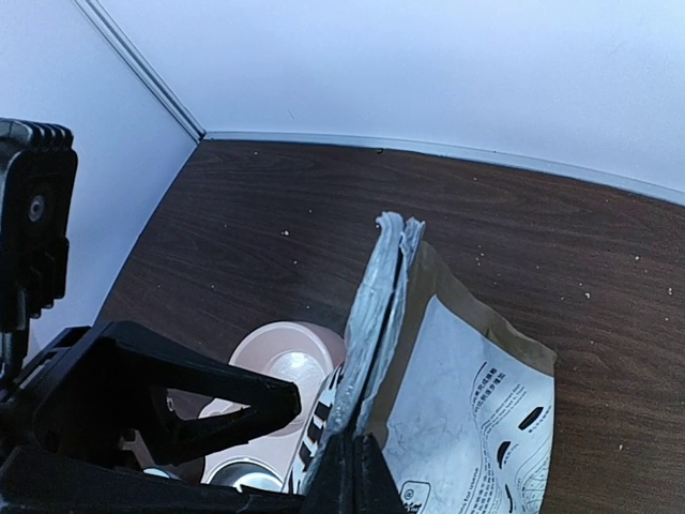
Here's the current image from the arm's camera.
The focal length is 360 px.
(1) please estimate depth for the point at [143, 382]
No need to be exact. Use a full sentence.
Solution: The camera sees the point at [143, 382] at a depth of 5 in.
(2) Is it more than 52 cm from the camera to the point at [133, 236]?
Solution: Yes
